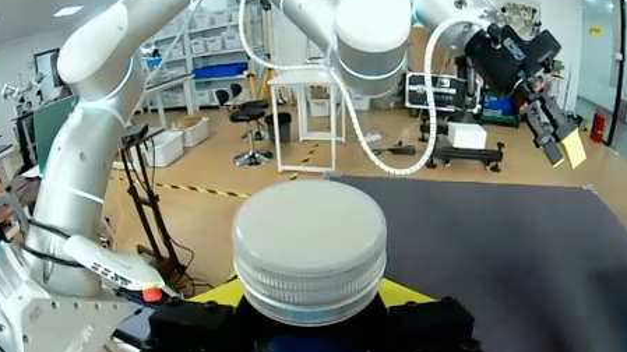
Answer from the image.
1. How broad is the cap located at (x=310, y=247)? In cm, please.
4.1 centimetres
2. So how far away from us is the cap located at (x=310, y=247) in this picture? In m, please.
0.073 metres
